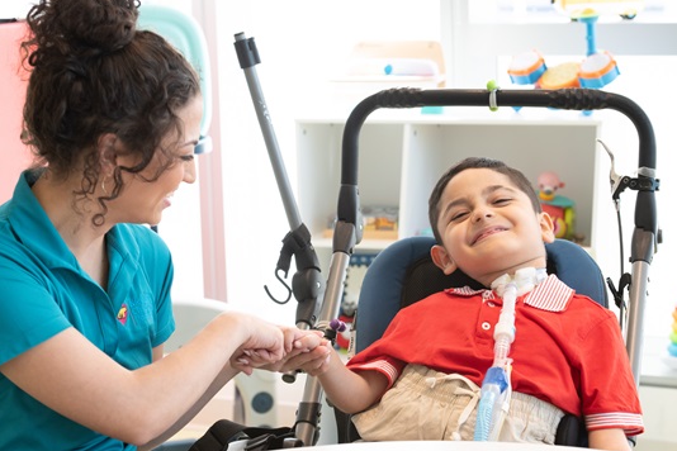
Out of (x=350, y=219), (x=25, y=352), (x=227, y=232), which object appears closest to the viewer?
(x=25, y=352)

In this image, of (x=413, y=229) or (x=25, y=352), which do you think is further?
(x=413, y=229)

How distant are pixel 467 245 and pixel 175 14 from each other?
93 cm

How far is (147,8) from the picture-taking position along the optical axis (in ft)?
7.43

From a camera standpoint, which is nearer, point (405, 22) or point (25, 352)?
point (25, 352)

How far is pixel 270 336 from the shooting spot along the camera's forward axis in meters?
1.39

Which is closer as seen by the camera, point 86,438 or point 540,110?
point 86,438

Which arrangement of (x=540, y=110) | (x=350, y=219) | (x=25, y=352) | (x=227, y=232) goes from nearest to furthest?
1. (x=25, y=352)
2. (x=350, y=219)
3. (x=540, y=110)
4. (x=227, y=232)

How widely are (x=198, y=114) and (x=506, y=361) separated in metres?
0.57

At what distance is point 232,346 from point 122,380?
0.15 metres

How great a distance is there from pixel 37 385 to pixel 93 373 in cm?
7

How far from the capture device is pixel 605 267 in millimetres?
2979

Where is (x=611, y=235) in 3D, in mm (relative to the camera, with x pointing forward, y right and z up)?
(3181, 839, -29)

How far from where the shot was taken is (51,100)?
4.27ft

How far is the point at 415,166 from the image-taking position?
2922 millimetres

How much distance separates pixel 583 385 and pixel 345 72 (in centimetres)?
171

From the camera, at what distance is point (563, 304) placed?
166 cm

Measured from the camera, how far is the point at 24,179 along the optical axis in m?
1.40

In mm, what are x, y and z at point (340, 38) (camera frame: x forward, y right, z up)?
(3328, 6, 601)

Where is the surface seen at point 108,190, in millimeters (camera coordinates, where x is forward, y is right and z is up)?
(1348, -299, 45)

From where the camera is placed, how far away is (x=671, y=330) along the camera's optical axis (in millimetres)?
3082

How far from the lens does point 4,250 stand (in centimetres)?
128

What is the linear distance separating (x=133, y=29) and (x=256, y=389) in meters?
1.36
